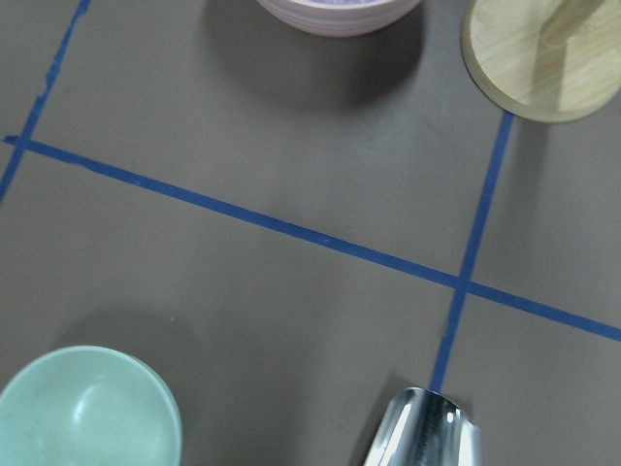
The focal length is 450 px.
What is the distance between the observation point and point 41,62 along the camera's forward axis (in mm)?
408

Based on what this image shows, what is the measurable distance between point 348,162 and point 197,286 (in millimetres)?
167

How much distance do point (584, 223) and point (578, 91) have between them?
114 millimetres

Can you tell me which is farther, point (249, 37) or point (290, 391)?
point (249, 37)

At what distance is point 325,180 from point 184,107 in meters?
0.14

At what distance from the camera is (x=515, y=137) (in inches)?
15.47

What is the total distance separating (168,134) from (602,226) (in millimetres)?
382

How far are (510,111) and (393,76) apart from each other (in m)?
0.11

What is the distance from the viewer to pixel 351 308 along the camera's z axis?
37.1 cm

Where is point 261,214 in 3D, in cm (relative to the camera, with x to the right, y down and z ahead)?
(-4.3, -1.5, 38.4)

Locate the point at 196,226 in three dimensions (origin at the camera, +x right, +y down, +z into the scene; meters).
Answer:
(-0.098, -0.004, 0.383)

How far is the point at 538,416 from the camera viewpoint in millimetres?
356

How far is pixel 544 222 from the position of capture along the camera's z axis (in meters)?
0.38

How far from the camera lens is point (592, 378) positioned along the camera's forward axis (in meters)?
0.36

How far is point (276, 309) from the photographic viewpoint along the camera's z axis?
1.219ft

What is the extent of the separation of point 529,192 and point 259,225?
23.3 cm

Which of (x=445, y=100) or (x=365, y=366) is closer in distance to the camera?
(x=365, y=366)

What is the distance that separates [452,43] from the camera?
0.41 meters

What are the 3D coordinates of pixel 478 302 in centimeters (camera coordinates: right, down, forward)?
(13.8, 5.9, 37.1)

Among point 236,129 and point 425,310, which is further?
point 236,129

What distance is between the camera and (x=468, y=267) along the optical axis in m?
0.38
